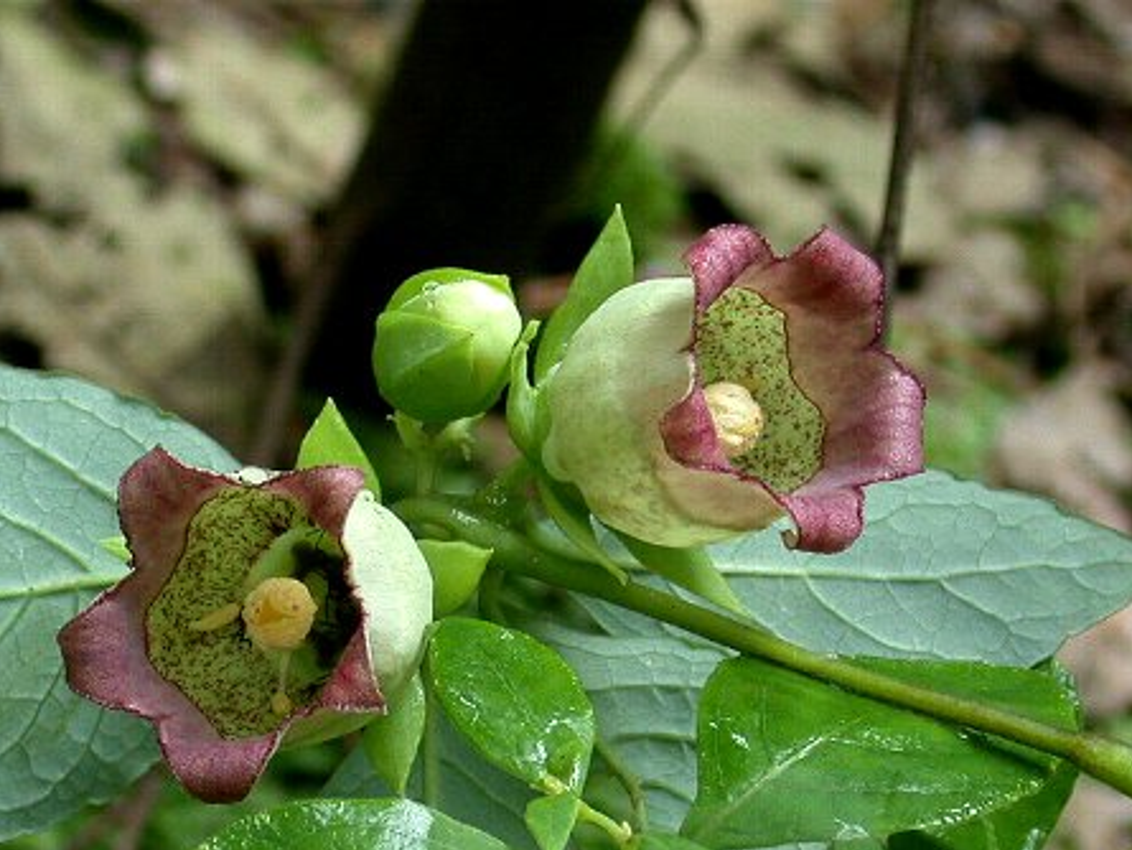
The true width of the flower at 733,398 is 0.028 m.
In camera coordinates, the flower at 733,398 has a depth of 0.269 m.
